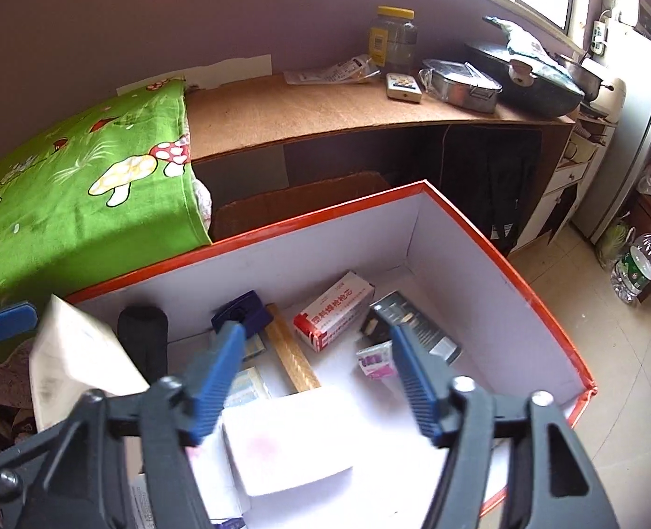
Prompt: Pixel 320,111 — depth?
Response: Approximately 33.9 centimetres

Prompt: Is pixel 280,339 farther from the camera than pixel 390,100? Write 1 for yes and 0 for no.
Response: 0

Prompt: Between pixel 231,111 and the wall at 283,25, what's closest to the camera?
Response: Pixel 231,111

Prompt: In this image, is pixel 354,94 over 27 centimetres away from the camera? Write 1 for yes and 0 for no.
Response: 1

